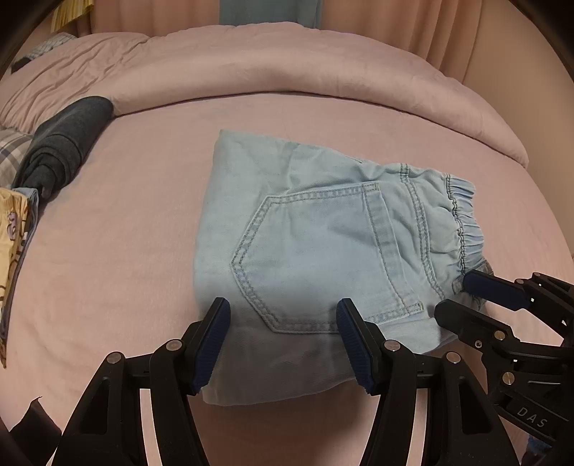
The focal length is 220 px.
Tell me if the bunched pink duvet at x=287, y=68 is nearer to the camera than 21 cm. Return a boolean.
False

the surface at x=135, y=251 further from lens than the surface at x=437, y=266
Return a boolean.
True

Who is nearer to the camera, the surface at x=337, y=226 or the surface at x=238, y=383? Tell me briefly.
Should be the surface at x=238, y=383.

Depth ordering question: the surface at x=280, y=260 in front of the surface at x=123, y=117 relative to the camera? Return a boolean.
True

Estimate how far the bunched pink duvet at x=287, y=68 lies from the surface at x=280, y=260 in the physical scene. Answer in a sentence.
I'd say 32.2 cm.

